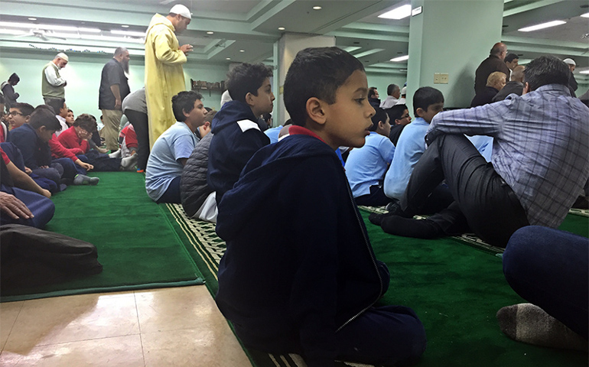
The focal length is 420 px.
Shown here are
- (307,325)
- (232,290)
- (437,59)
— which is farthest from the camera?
(437,59)

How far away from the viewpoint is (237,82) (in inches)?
85.6

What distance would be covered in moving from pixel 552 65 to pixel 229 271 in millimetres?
1662

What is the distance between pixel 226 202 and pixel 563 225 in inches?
97.5

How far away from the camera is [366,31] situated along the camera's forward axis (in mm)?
9625

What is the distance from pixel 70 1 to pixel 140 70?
21.0 feet

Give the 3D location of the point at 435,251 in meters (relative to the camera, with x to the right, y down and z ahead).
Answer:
(0.70, 0.33, 2.07)

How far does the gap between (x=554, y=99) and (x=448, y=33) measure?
12.1 ft

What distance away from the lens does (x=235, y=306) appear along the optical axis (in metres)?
1.06

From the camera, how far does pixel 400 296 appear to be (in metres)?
1.54

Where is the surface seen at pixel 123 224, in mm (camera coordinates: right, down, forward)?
(-1044, 250, 2564)

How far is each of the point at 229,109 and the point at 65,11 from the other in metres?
7.44

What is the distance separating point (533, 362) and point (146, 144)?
4490mm

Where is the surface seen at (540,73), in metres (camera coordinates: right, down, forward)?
(1.08, -0.49, 1.84)

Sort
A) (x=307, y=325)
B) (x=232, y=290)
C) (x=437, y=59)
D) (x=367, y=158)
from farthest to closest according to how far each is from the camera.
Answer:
(x=437, y=59), (x=367, y=158), (x=232, y=290), (x=307, y=325)

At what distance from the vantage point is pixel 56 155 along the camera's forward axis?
177 inches

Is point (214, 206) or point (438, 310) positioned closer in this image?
point (438, 310)

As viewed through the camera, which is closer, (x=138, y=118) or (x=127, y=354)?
(x=127, y=354)

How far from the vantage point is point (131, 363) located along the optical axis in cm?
109

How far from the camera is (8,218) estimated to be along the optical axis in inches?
69.2

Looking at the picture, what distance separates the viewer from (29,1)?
7.47m

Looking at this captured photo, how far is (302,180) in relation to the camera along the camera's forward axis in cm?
92
